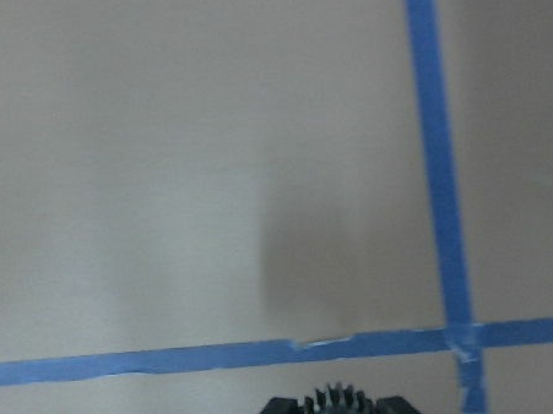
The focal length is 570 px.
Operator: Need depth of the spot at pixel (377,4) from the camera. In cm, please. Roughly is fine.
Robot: 19 cm, roughly.
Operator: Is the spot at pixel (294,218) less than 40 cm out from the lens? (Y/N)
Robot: Y
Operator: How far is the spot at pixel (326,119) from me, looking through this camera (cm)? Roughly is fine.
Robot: Its depth is about 20 cm.
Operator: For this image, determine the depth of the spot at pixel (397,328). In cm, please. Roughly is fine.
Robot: 21 cm.
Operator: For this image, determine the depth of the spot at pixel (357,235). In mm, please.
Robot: It's roughly 206 mm from the lens.
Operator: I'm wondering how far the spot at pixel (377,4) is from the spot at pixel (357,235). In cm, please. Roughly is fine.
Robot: About 8 cm.
